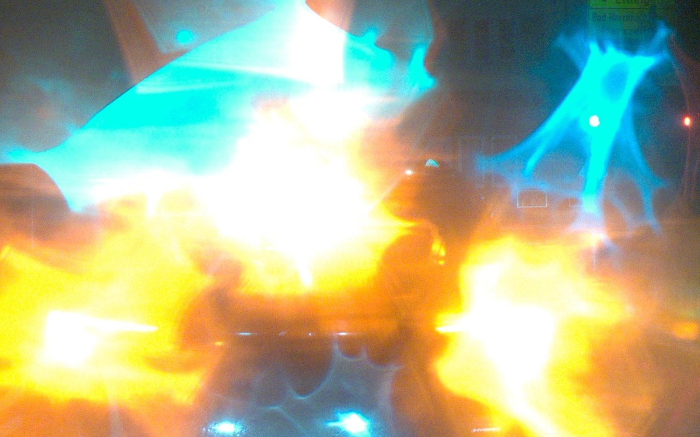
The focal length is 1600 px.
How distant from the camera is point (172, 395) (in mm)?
4739

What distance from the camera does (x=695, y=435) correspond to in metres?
9.03

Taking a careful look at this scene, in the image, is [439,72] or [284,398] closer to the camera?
[284,398]

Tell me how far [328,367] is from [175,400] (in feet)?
1.52

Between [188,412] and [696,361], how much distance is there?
8.62 meters

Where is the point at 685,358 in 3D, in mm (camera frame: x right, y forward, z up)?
(2683, 12853, -1117)

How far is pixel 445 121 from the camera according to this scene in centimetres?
4906

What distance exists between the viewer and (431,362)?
463 cm

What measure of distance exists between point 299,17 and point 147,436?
45.5 meters

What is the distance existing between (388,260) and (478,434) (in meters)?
0.57

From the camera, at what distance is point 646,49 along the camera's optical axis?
26410mm

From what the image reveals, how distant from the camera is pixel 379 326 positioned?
476 cm

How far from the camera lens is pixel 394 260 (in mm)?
4630

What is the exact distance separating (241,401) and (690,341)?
1003cm

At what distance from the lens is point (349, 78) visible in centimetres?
4954

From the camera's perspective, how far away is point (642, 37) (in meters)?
26.4

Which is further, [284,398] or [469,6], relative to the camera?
[469,6]

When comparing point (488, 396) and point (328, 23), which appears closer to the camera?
point (488, 396)

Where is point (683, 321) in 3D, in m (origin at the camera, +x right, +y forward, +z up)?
(3.33, 16.01, -1.02)

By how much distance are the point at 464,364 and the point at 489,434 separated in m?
0.23

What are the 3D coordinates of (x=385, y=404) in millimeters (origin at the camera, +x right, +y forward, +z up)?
(105, 4686, -541)
